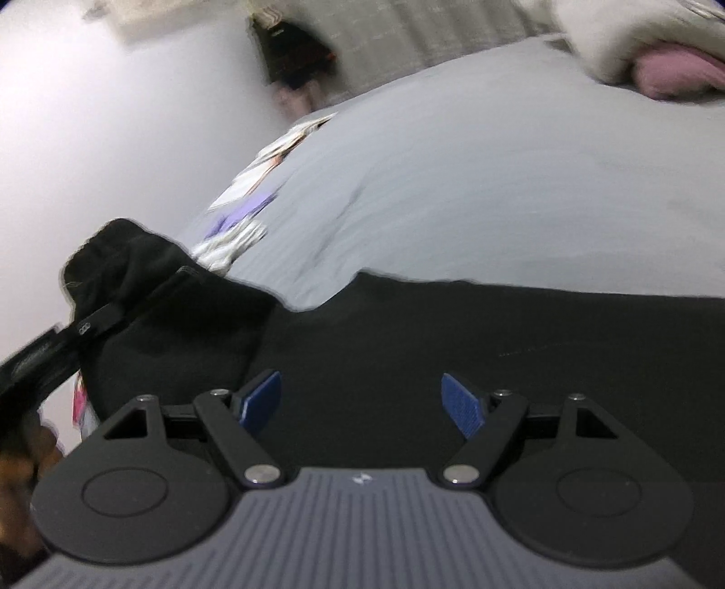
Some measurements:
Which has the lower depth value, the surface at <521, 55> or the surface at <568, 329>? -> The surface at <568, 329>
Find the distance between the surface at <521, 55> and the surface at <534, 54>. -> 5 cm
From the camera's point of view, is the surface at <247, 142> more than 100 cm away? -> Yes
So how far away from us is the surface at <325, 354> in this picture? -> 25 cm
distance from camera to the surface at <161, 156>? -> 166 cm
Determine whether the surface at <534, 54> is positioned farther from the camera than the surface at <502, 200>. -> Yes
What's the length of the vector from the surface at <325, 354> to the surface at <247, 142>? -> 238 cm
